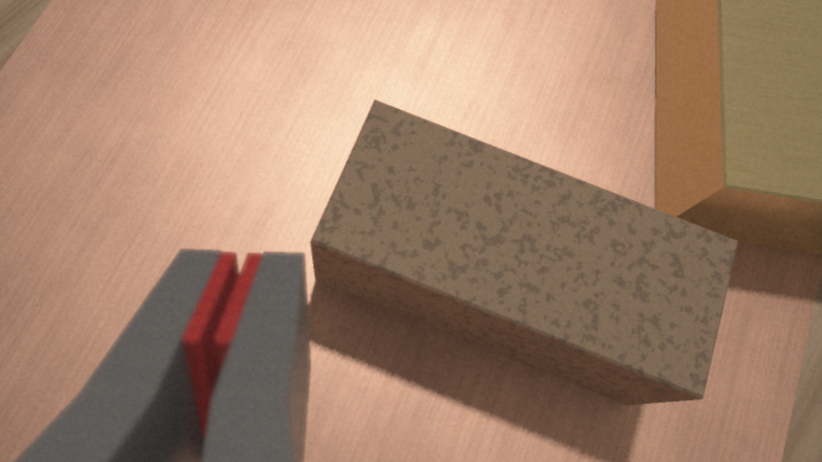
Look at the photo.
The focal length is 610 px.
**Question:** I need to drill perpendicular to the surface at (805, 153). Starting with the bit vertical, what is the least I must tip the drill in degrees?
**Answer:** 0

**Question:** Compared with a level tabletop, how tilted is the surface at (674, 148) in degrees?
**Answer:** 90

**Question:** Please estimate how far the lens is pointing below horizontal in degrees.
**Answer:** 71

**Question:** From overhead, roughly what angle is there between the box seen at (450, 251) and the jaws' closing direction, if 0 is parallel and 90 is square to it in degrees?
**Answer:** 20

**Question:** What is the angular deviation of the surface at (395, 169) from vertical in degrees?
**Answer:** 90

